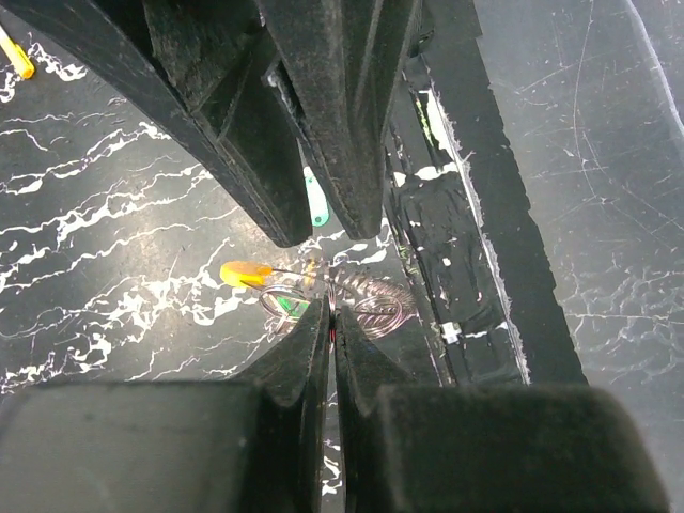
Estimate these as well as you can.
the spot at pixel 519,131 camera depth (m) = 0.409
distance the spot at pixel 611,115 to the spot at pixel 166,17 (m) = 0.453
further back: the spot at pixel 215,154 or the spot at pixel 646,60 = spot at pixel 646,60
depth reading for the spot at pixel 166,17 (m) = 0.087
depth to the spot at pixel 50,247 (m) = 0.428
